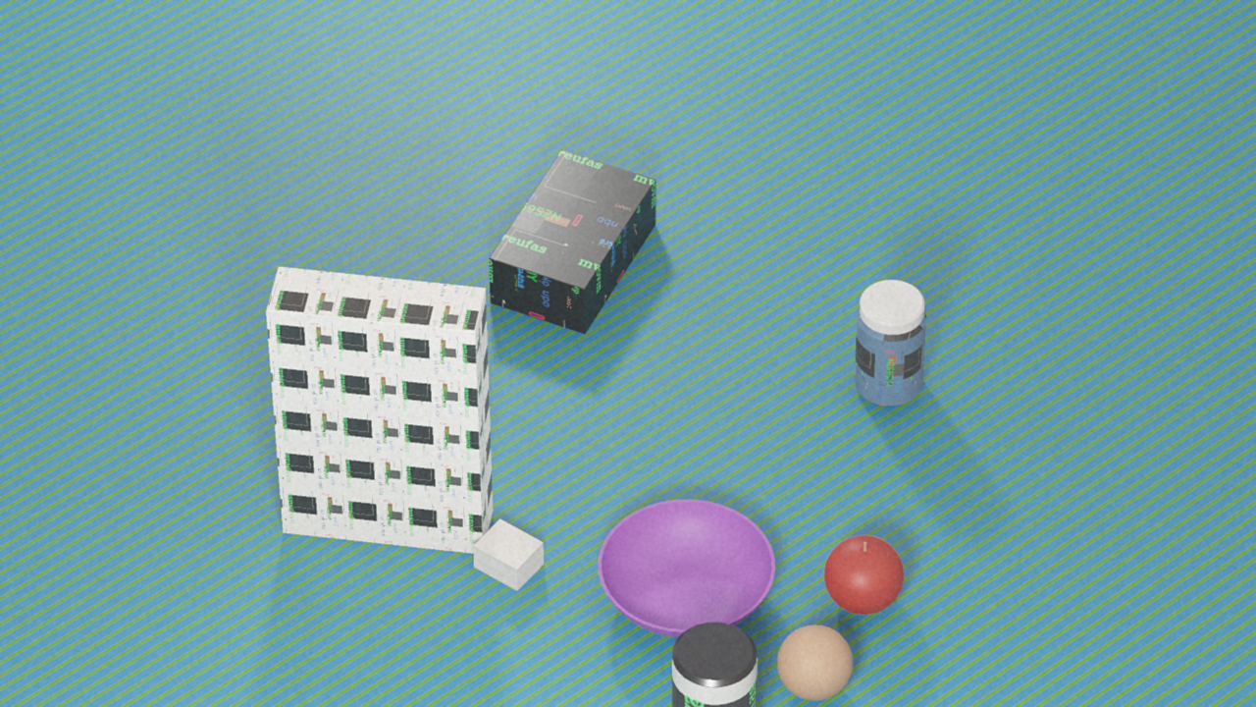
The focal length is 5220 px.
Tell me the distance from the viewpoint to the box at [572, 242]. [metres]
4.94 m

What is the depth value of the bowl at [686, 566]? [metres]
4.73 m

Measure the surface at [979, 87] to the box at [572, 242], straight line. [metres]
0.49 m

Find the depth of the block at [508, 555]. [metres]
4.71 m

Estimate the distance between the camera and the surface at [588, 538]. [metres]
4.76 m

